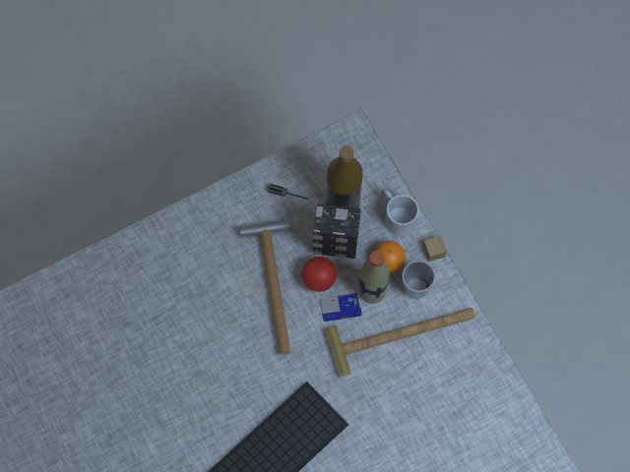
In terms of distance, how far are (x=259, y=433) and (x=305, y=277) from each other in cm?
35.1

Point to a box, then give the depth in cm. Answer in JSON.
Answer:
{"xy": [336, 230], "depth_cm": 375.7}

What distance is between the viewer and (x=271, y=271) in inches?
151.74

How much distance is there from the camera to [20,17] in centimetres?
491.2

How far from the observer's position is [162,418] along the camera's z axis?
377.1 cm

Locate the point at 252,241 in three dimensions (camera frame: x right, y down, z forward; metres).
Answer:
(-0.138, 0.012, 3.904)

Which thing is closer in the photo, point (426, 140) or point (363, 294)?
point (363, 294)

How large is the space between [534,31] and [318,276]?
1419 mm

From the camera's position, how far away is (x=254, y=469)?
372.3 cm

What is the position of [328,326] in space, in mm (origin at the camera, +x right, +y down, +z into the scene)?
(29, 197, 3815)

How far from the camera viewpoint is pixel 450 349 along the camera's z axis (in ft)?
12.554

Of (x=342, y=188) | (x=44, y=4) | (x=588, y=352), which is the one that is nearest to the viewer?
(x=342, y=188)

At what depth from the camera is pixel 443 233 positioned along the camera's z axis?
4.713m

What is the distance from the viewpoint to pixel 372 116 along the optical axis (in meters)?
4.823

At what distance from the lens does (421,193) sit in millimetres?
4751

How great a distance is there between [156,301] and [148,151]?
3.293ft

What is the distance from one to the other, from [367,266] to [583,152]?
1.285 m

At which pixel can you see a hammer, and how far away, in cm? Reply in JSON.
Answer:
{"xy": [388, 336], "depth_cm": 380.8}

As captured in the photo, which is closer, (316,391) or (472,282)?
(316,391)
